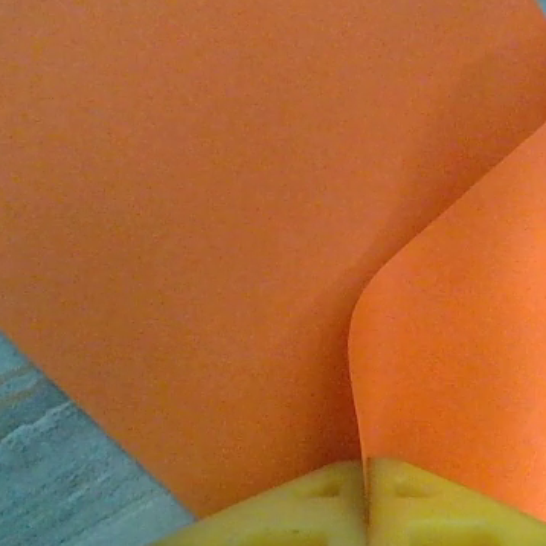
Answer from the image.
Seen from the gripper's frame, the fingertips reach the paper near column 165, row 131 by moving 1.1 in left, 2.1 in up and 0.5 in forward.
